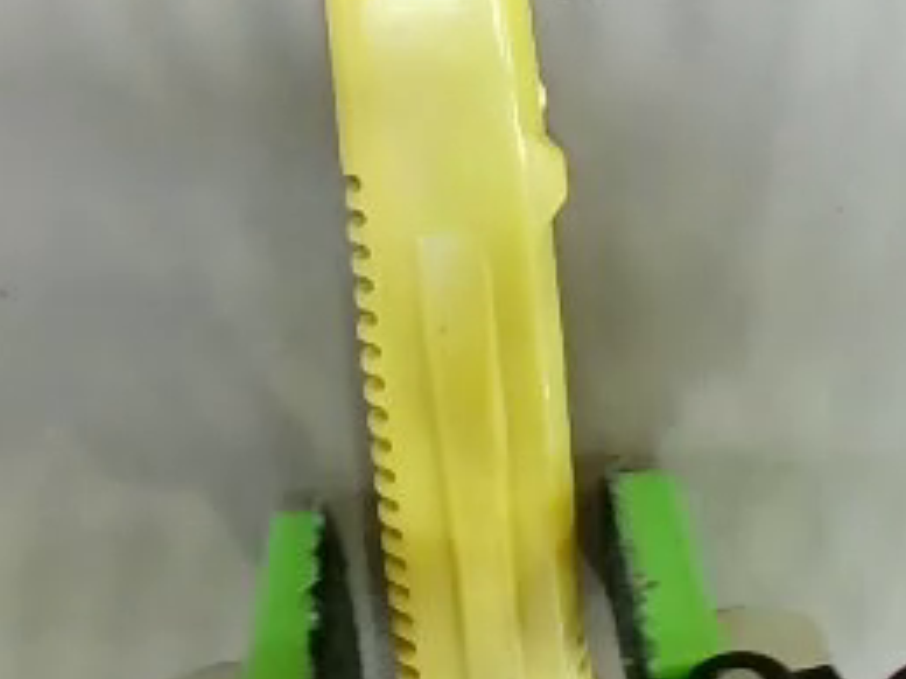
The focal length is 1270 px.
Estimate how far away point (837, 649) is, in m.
0.160
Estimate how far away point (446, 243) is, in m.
0.135
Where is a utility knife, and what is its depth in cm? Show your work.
Location: (453, 218)
Endpoints: (370, 421), (567, 391)
Size in the image = √((567 − 370)² + (421 − 391)²) = 199 px
Real size ≈ 2.2 cm
Distance from the camera = focal length × real size ÷ size in the image = 1270 × 2.2 ÷ 199 = 14.0 cm
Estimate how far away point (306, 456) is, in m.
0.156
